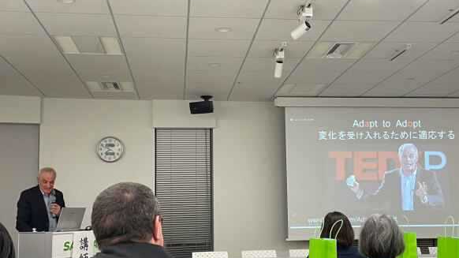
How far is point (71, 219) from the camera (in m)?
5.512
